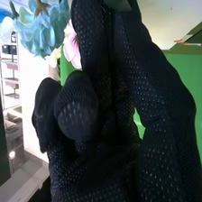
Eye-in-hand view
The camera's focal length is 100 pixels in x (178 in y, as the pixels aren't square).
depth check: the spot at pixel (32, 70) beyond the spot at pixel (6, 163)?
Yes
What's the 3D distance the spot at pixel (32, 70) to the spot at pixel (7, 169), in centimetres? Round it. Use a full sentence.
Between the spot at pixel (32, 70) and the spot at pixel (7, 169), the distance is 197 centimeters.
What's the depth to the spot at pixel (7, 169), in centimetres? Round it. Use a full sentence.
The image puts the spot at pixel (7, 169) at a depth of 60 centimeters.
